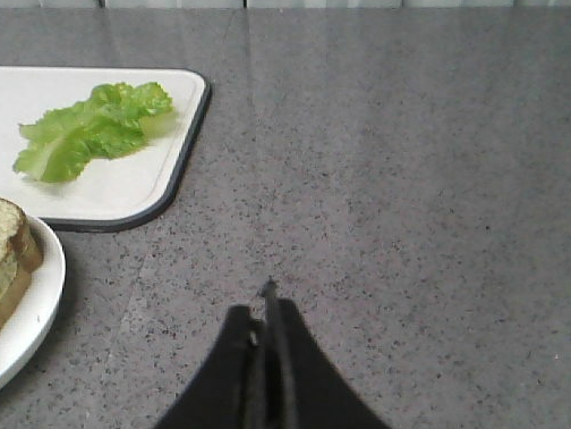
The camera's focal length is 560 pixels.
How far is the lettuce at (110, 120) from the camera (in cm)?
47.4
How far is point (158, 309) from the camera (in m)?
0.350
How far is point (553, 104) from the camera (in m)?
0.511
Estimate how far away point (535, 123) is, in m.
0.489
